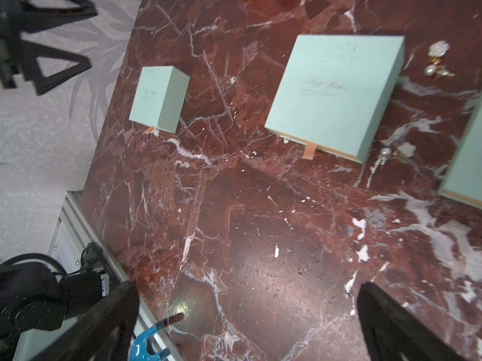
Q: Is the marble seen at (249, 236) to the left or right of the box seen at (342, 72) in the image?
A: Left.
Q: From the box seen at (342, 72), is the marble down or up in the frame?
A: Down.
